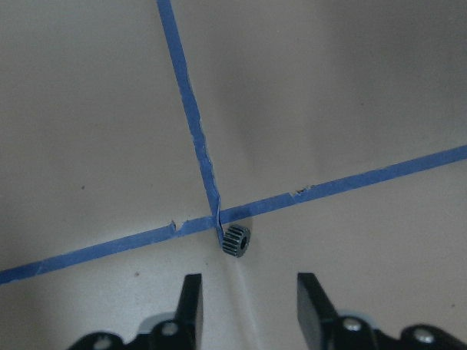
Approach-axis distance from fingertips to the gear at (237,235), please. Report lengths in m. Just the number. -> 0.098
